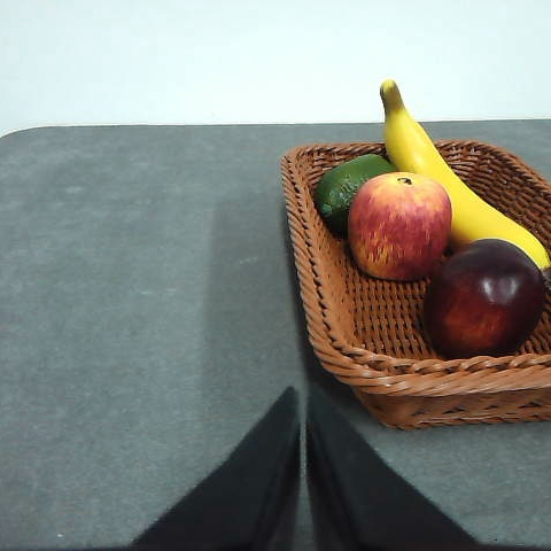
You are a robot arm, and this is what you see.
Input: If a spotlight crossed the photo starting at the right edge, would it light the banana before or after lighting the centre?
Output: before
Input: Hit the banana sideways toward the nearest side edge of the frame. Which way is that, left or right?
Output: right
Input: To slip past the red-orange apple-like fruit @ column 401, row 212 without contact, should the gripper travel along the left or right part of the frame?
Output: left
